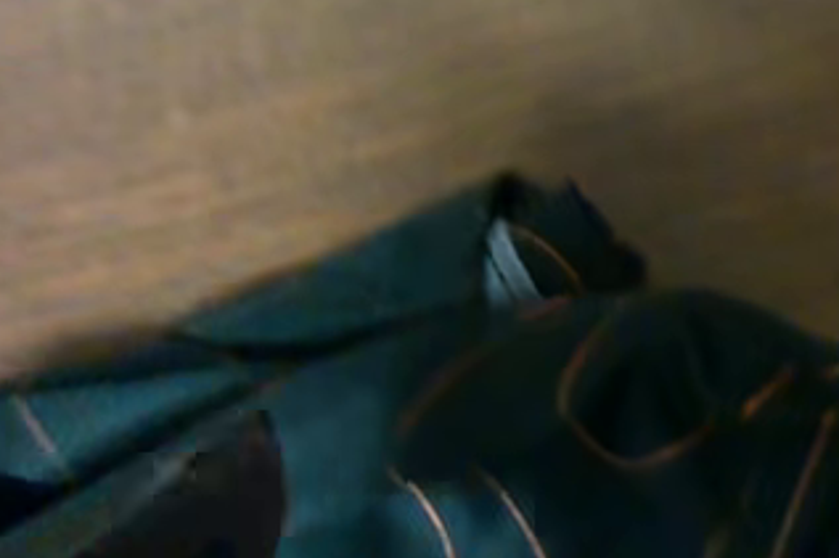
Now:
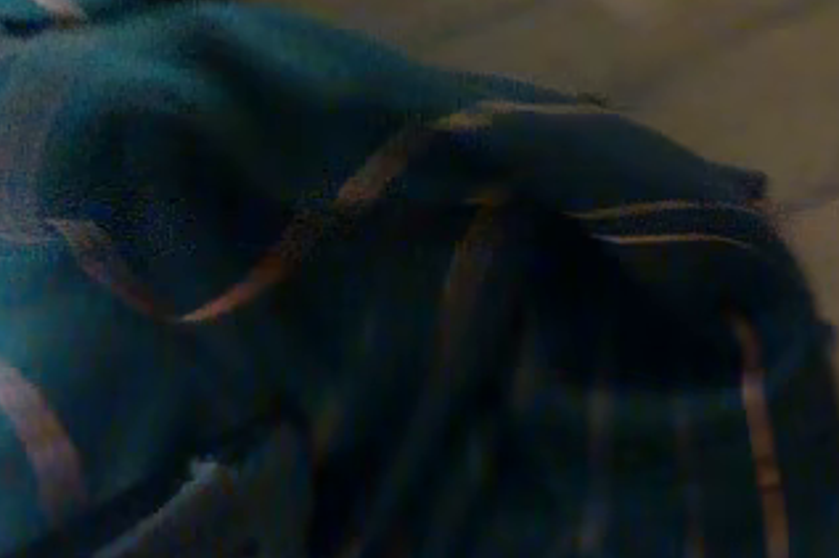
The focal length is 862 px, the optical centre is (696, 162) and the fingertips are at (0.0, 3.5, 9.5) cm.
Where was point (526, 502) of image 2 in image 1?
out of view
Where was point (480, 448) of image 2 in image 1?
out of view
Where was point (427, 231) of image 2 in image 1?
[796, 435]
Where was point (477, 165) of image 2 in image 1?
[829, 396]
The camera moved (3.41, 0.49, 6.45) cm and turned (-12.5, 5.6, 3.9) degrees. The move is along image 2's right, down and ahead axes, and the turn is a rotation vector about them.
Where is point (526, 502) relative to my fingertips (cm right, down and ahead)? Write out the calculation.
Match in image 1: out of view, so can't triangulate
Estimated depth ≈ 9.8 cm
Right of the camera = (x − centre x) × depth ÷ focal length = (526 − 696) × 9.8 ÷ 862 = -1.9 cm
Down from the camera = (y − centre y) × depth ÷ focal length = (502 − 162) × 9.8 ÷ 862 = 3.9 cm
Offset = (right, down, depth) − fingertips = (-1.9, 3.9, 9.8) − (0.0, 3.5, 9.5) = (-1.9, 0.4, 0.3) cm
Between the fingers? yes
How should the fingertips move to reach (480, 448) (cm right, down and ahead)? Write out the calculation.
Match in image 1: out of view, so can't triangulate
Estimated depth ≈ 9.8 cm
Right of the camera = (x − centre x) × depth ÷ focal length = (480 − 696) × 9.8 ÷ 862 = -2.5 cm
Down from the camera = (y − centre y) × depth ÷ focal length = (448 − 162) × 9.8 ÷ 862 = 3.3 cm
Offset = (right, down, depth) − fingertips = (-2.5, 3.3, 9.8) − (0.0, 3.5, 9.5) = (-2.5, -0.2, 0.3) cm
Between the fingers? maybe
